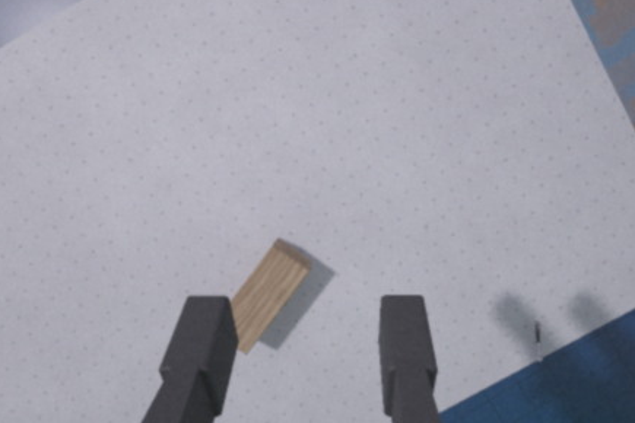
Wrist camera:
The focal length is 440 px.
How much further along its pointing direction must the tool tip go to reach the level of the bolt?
4.9 inches
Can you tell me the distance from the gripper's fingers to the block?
7.0 inches
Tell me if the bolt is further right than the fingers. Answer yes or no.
Yes
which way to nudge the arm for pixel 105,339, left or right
Left
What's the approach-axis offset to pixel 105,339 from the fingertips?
4.9 inches
